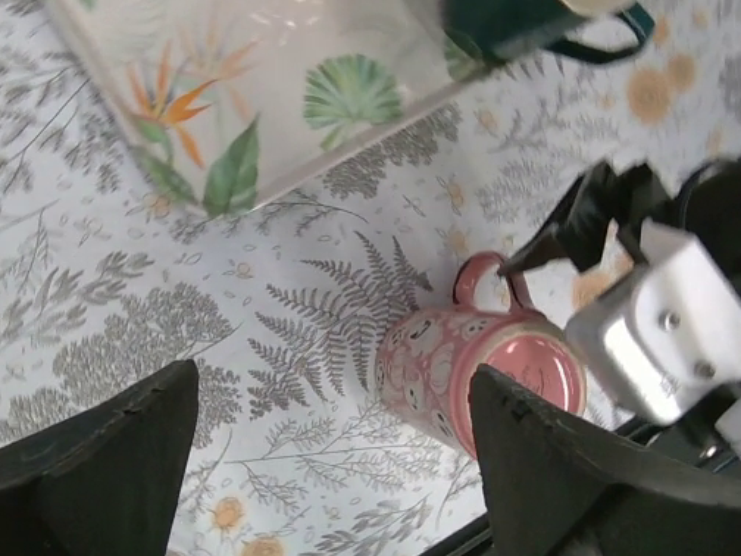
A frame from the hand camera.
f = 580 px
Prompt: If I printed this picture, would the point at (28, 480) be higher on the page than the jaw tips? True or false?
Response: False.

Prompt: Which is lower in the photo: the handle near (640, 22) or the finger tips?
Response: The finger tips.

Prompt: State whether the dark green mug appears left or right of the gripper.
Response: Right.

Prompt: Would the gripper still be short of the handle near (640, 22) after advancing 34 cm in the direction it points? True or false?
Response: False.

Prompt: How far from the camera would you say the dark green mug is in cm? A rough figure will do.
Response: 34 cm.

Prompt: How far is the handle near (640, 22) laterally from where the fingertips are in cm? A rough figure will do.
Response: Right by 18 cm.

